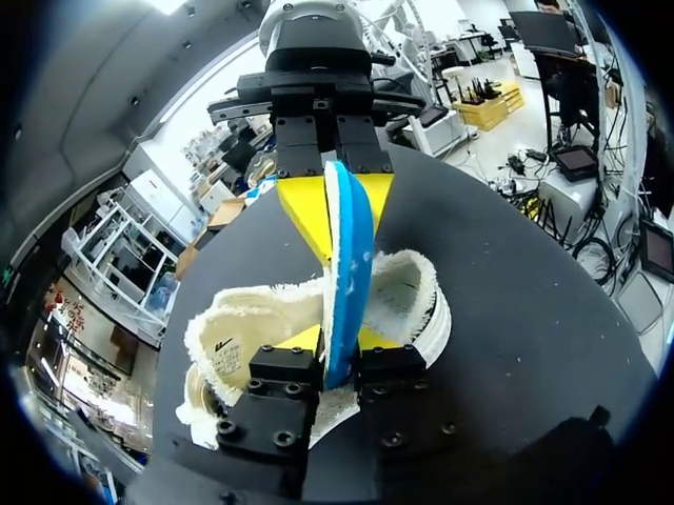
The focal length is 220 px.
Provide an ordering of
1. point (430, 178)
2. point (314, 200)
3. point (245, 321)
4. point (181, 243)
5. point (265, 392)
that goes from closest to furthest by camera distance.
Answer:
point (265, 392) < point (314, 200) < point (245, 321) < point (430, 178) < point (181, 243)

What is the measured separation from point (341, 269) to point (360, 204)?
2.3cm

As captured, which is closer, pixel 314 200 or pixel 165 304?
pixel 314 200

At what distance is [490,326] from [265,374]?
5.41 inches

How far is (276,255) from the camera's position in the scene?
1.055 feet

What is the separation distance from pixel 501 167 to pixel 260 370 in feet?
5.39

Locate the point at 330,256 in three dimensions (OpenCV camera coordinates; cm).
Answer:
(-0.3, 0.4, 8.6)

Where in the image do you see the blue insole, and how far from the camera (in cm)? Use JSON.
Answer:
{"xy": [350, 242], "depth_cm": 7.1}

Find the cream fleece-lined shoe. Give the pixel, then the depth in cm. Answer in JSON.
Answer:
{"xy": [237, 337], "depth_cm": 11.0}

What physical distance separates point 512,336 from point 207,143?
16.862ft

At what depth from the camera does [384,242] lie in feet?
0.73

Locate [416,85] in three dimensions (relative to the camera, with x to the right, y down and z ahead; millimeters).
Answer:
(594, -1240, 1305)

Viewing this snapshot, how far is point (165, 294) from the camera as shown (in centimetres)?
237.6

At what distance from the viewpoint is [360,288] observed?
0.07 m

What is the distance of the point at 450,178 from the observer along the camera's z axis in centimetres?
22.9

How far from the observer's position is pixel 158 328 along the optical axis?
7.064ft

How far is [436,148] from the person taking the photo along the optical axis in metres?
1.42

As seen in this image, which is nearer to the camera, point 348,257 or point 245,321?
point 348,257

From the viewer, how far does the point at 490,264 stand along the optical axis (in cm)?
14.5
